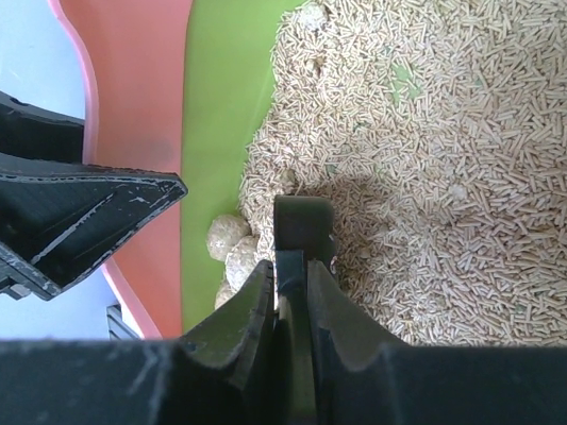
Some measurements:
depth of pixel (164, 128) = 23.3 cm.
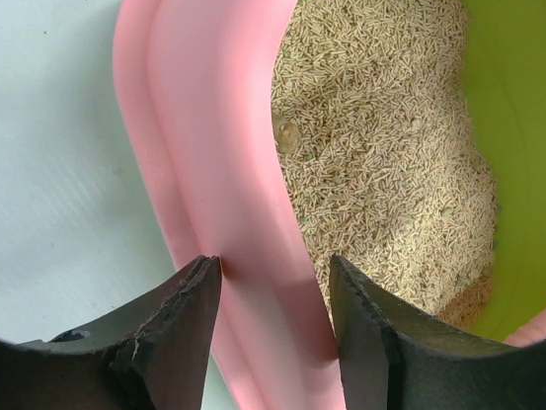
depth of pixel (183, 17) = 11.0 cm.
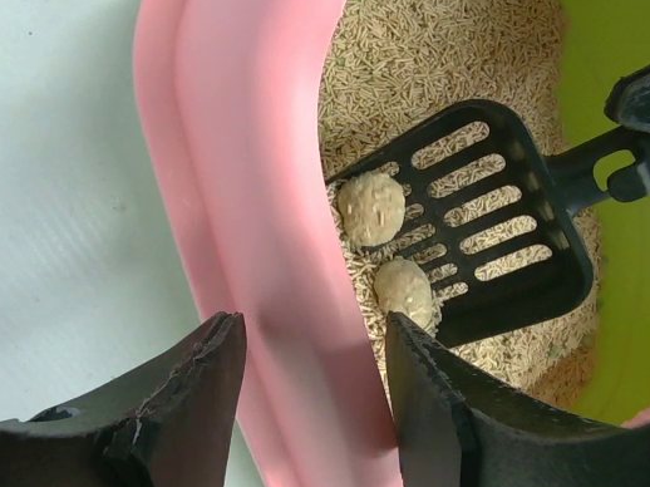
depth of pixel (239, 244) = 12.5 cm.
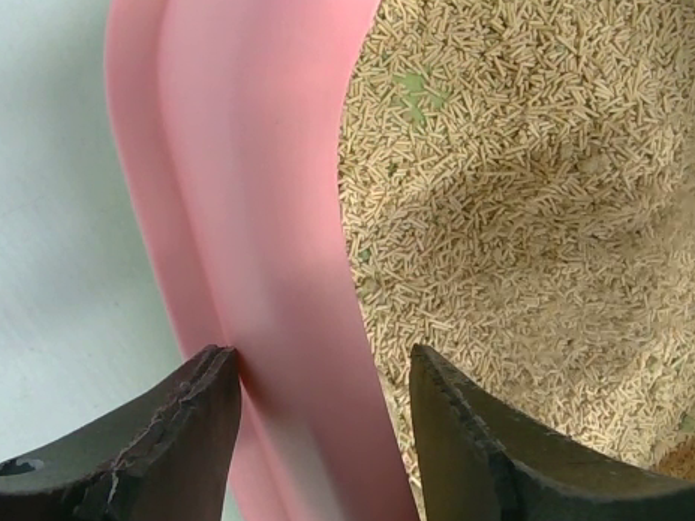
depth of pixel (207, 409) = 10.9 cm.
